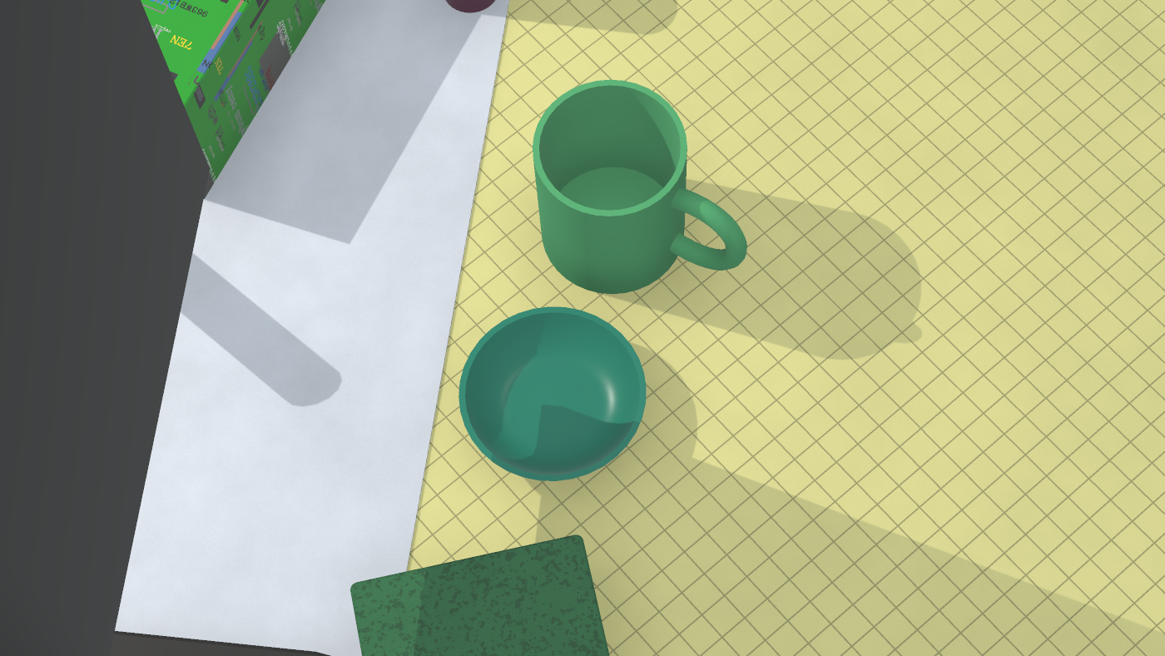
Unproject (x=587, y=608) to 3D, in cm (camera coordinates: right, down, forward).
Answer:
(0.2, 12.1, 90.6)

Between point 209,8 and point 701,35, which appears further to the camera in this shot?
point 701,35

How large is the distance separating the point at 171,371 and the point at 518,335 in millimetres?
167

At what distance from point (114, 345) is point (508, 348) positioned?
0.252 m

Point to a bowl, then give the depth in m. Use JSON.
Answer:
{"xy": [552, 394], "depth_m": 0.982}

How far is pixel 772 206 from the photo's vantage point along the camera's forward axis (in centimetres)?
102.3

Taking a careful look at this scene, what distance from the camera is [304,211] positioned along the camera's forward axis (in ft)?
3.371

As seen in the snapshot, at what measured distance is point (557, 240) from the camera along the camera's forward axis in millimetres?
977

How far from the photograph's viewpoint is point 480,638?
902 millimetres

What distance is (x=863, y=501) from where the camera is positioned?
0.961 m

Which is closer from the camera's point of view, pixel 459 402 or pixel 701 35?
pixel 459 402

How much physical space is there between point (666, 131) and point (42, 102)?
14.37 inches

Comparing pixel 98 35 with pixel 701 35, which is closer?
pixel 98 35

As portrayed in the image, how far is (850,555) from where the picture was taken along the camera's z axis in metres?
0.951

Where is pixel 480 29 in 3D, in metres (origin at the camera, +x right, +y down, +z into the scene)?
(-0.052, -0.152, 1.066)

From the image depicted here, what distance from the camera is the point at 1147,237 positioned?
39.76 inches

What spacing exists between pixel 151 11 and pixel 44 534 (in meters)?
0.352

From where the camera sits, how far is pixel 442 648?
2.957ft
